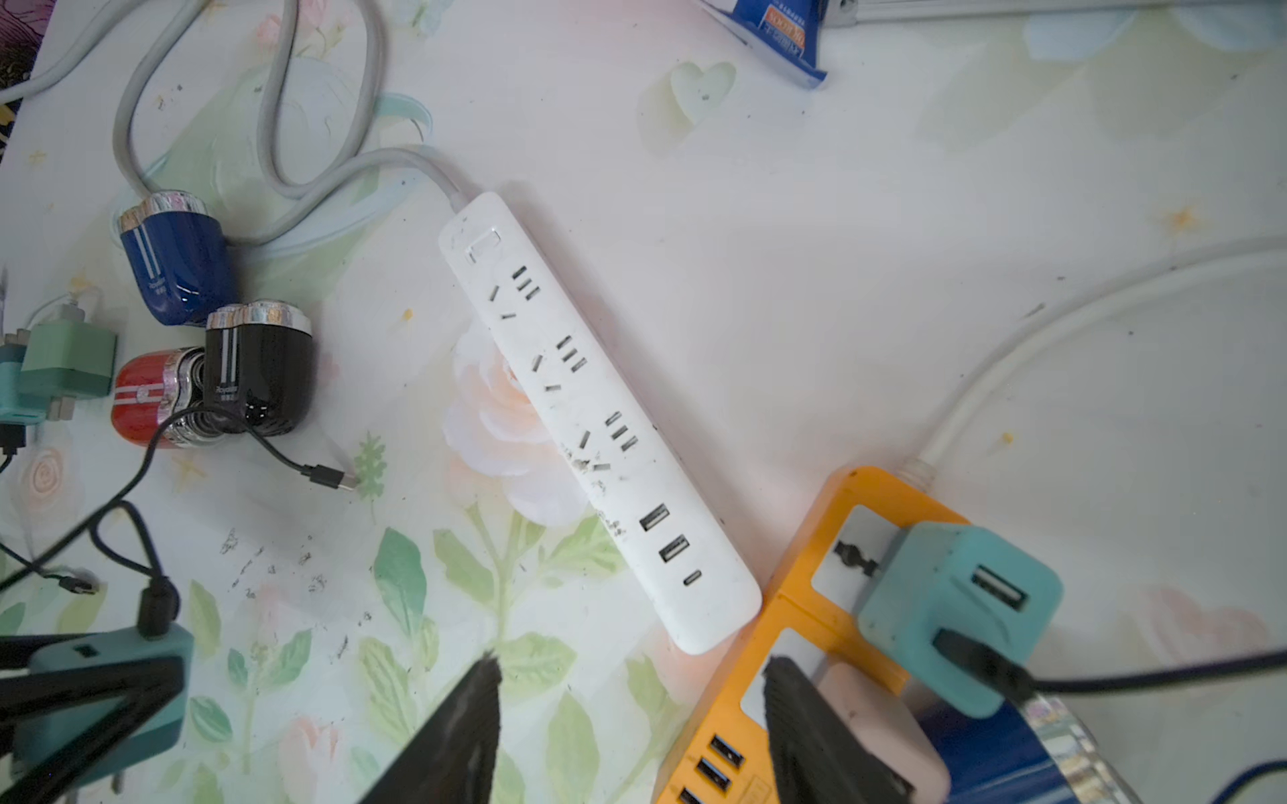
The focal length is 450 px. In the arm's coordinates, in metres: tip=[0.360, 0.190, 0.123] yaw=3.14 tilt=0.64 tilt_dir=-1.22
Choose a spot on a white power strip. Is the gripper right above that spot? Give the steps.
White power strip: at (672, 543)
Going straight down, the gripper lands at: (691, 587)
Offset right in the image ≈ -0.008 m
Offset up in the image ≈ 0.016 m
Image right, in the arm's axes = (cos(yaw), sin(yaw)) = (cos(3.14), sin(3.14)) = (-1.000, 0.002)
Image up, in the arm's axes = (-sin(yaw), cos(yaw)) = (-0.002, -1.000)
Move = offset right * image right + offset up * image up = -0.008 * (-1.000, 0.002) + 0.016 * (-0.002, -1.000) = (0.008, -0.016) m
Goal = tip + move = (0.360, 0.190) + (0.008, -0.016) = (0.368, 0.174) m
Distance to move = sqrt(0.008^2 + (-0.016)^2) = 0.018 m
Lined up (within 0.02 m)? 0.018 < 0.02, so yes
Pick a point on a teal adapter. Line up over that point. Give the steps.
Teal adapter: at (958, 581)
Going straight down, the gripper lands at: (691, 587)
Offset right in the image ≈ 0.075 m
Offset up in the image ≈ 0.015 m
Image right, in the arm's axes = (cos(yaw), sin(yaw)) = (cos(3.14), sin(3.14)) = (-1.000, 0.002)
Image up, in the arm's axes = (-sin(yaw), cos(yaw)) = (-0.002, -1.000)
Move = offset right * image right + offset up * image up = 0.075 * (-1.000, 0.002) + 0.015 * (-0.002, -1.000) = (-0.075, -0.015) m
Goal = tip + move = (0.360, 0.190) + (-0.075, -0.015) = (0.285, 0.175) m
Distance to move = sqrt((-0.075)^2 + (-0.015)^2) = 0.076 m
Already lined up (within 0.02 m)? 0.076 >= 0.02, so no
